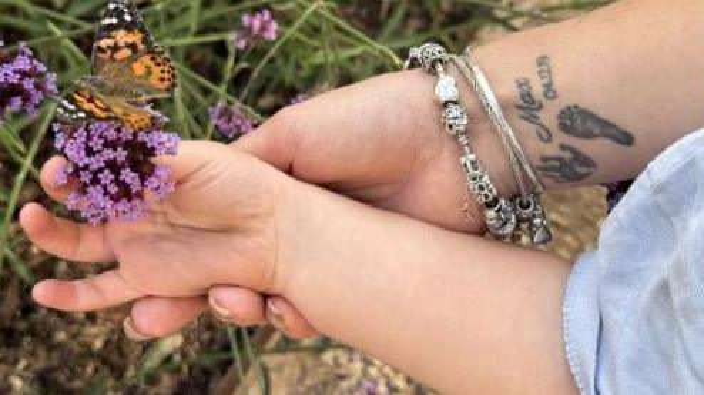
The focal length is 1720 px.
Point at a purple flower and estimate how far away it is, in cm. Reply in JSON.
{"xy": [113, 168], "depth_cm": 47.9}
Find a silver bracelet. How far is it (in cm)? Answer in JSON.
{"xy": [458, 130], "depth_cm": 55.8}
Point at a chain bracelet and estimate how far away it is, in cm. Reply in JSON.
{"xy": [473, 171], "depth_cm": 56.0}
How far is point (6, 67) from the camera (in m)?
0.49
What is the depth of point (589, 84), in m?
0.55
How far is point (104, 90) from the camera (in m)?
0.46
